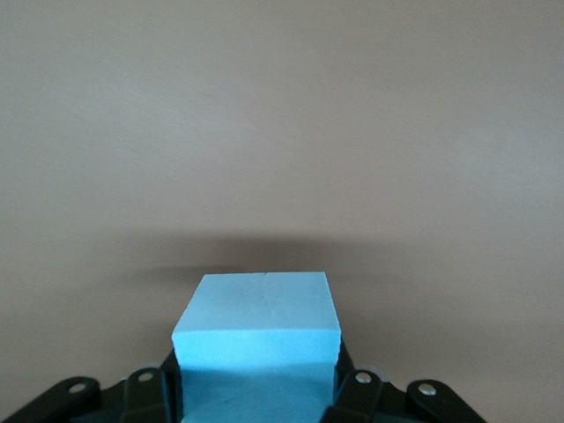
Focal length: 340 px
**Question:** How far from the camera would you say the light sky-blue foam cube at (256, 330) is, in inches? Tell me briefly.
**Answer:** Looks like 4.7 in.

**Question:** Looking at this photo, would you say the surface at (73, 159) is nearer to the camera than the surface at (257, 310)?
**Answer:** no

**Question:** Next, the distance between the light sky-blue foam cube at (256, 330) and the surface at (167, 261). Measure in inches. Tell me briefly.
**Answer:** Approximately 4.4 in.

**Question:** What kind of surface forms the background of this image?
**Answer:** The background is a plain, smooth surface of a greyish-beige colour.

**Question:** What's the length of the vector from the surface at (73, 159) to the surface at (401, 387), in inches? Tell me briefly.
**Answer:** Close to 10.5 in.

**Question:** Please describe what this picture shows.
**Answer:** A light blue block is held between the black fingers of a gripper, in front of a plain greyish-beige surface with a soft shadow on it.

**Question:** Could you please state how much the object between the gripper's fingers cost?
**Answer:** The photo cannot show its price.

